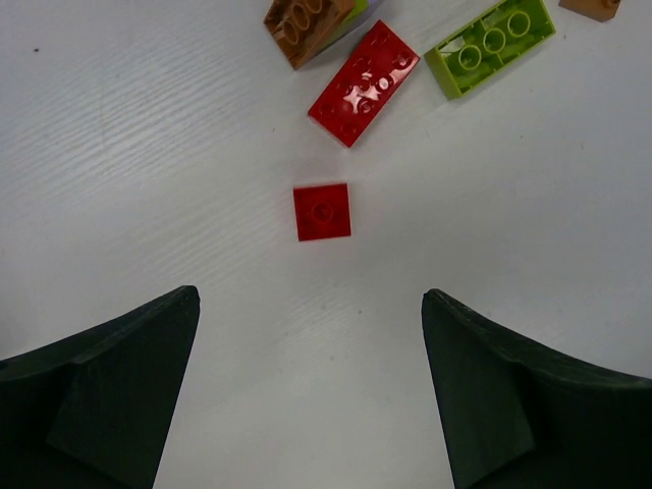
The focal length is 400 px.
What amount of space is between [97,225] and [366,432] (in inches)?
9.26

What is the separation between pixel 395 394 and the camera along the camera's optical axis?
0.956ft

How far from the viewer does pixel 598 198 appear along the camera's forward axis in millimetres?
268

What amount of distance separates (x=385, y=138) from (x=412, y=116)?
0.81 inches

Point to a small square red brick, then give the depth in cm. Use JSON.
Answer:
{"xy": [322, 210], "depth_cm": 23.4}

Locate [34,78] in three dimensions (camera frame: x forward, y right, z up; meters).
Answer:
(0.220, -0.161, 0.096)

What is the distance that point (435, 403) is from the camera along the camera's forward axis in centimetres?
29.6

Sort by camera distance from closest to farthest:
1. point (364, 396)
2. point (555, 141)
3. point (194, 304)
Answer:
point (194, 304) → point (555, 141) → point (364, 396)

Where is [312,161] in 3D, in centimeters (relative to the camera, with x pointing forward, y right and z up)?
(24.5, -0.6, 5.5)

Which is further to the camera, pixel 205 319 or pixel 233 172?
pixel 205 319

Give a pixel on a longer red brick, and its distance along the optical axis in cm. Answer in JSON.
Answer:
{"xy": [363, 84], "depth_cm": 21.9}

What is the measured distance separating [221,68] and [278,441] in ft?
0.837

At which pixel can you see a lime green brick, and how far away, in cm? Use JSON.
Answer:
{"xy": [493, 46], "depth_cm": 22.3}

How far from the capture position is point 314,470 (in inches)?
11.88

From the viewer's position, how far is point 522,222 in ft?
0.876

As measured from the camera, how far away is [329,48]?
0.755 ft

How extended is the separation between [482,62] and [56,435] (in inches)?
9.93

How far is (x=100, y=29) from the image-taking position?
0.217 meters

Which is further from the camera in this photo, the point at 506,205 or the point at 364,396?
the point at 364,396

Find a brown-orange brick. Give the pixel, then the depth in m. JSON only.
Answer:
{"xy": [306, 22], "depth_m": 0.200}

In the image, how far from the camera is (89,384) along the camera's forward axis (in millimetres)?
81
